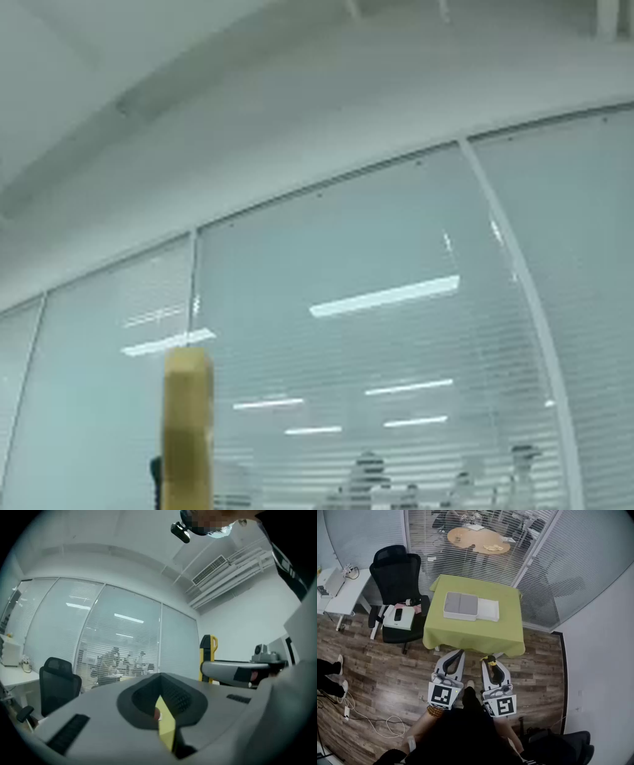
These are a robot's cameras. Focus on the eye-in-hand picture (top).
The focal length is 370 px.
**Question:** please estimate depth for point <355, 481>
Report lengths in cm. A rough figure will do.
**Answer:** 84 centimeters or so.

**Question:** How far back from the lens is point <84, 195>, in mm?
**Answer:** Looks like 2095 millimeters.

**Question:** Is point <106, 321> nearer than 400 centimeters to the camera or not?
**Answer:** yes

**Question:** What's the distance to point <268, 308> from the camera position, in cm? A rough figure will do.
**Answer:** The camera is 121 centimeters from point <268, 308>.

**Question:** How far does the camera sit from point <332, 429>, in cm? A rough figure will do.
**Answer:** 93 centimeters, roughly.

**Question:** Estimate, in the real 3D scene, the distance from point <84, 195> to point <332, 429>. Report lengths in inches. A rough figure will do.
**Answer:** Just about 83 inches.

